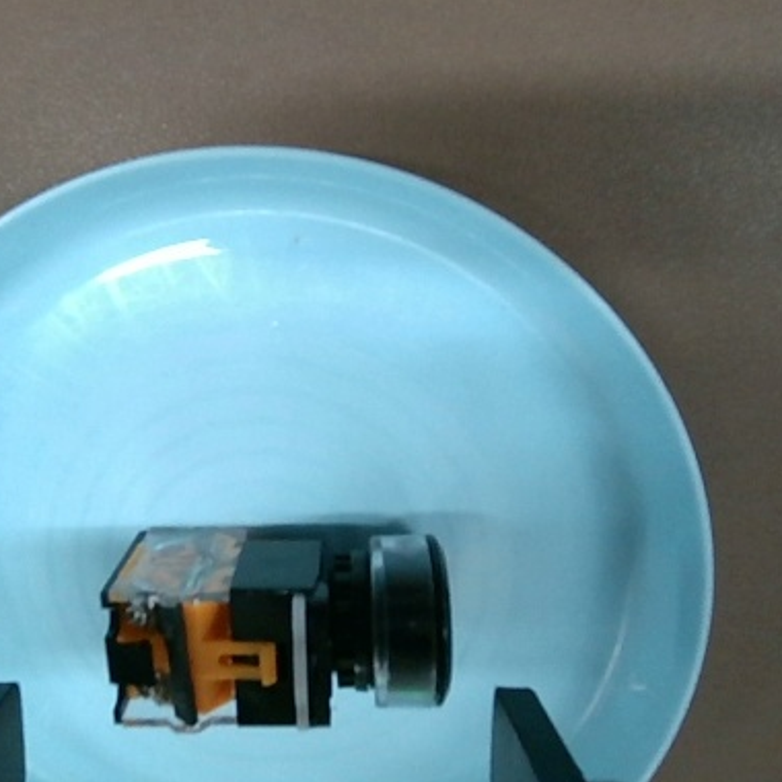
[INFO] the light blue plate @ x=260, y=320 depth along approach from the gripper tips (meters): 0.008
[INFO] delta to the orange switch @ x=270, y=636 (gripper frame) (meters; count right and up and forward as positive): [0.003, 0.024, -0.012]
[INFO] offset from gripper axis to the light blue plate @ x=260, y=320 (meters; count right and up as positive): [0.001, 0.084]
